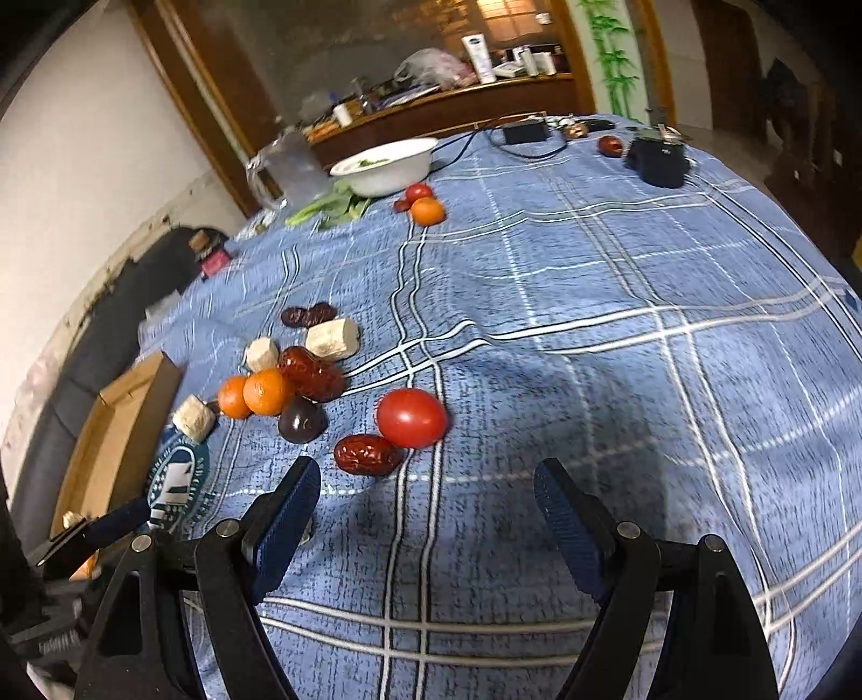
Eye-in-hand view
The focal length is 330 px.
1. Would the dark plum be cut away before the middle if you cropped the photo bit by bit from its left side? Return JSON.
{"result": "yes"}
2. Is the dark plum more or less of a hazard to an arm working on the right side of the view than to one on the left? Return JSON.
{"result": "less"}
